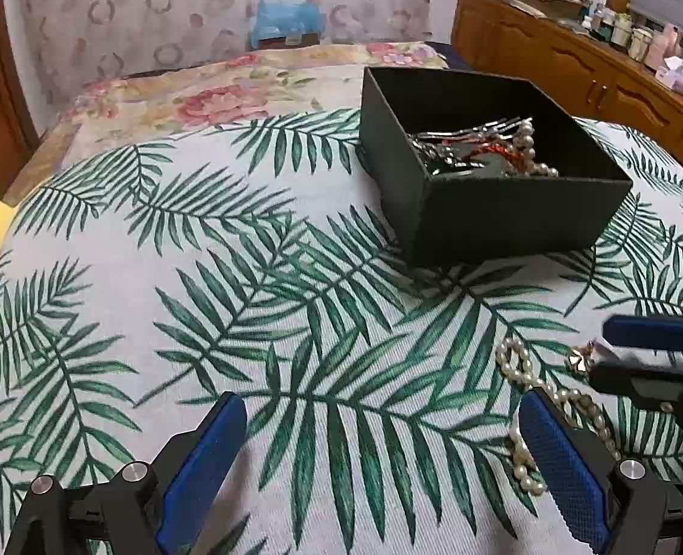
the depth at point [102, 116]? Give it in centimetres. About 88.3cm.
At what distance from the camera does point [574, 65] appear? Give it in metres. About 1.104m.
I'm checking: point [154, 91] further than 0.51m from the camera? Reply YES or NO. YES.
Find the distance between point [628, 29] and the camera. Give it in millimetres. About 987mm.
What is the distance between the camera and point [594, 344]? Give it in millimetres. About 156mm.
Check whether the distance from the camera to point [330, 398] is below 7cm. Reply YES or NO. NO.
